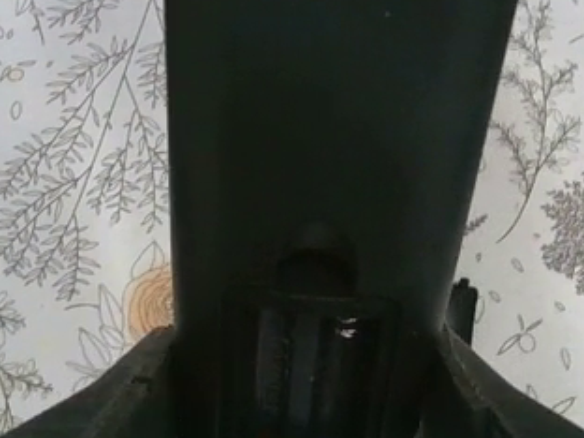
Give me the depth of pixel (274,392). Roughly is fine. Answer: roughly 0.12 m
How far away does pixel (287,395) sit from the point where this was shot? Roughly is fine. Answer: roughly 0.12 m
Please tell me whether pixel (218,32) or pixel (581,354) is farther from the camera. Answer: pixel (581,354)
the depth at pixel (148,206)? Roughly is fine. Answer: roughly 0.28 m
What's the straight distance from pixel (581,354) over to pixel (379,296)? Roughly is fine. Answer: roughly 0.18 m
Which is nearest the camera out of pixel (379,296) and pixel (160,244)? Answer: pixel (379,296)
